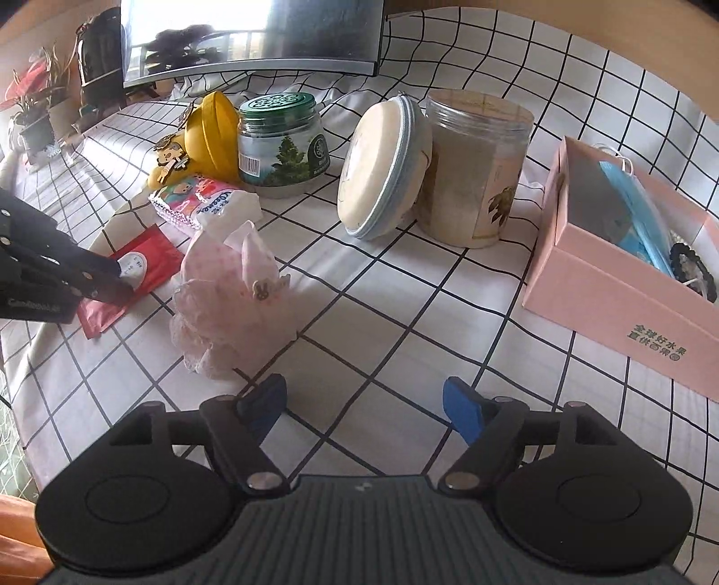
How much distance separates the camera from the round cream zip case? I need it in mm. A rough figure will do. Format: JSON
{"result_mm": 173}
Find the monitor and give the pixel. Format: JSON
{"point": [252, 35]}
What depth does the camera see the open pink box at? I need it in mm. A rough figure will do. Format: JSON
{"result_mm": 137}
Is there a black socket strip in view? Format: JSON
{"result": false}
